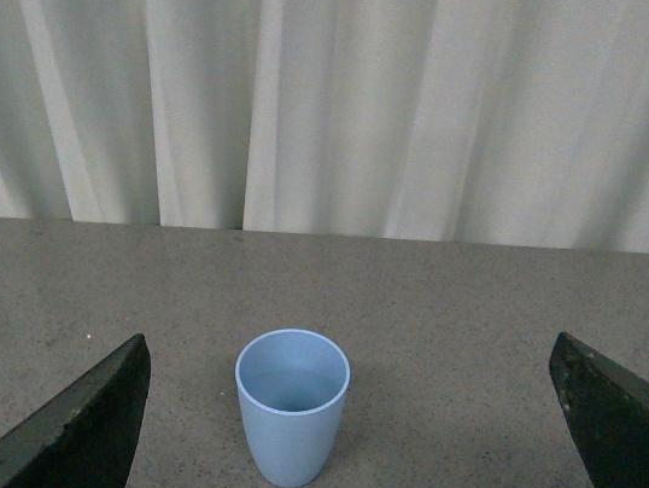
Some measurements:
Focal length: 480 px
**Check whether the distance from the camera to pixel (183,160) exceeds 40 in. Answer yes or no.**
no

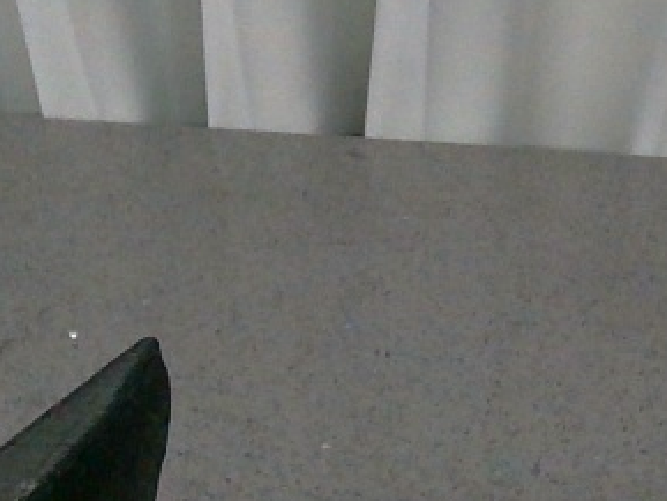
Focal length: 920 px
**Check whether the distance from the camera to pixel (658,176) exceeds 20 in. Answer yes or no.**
yes

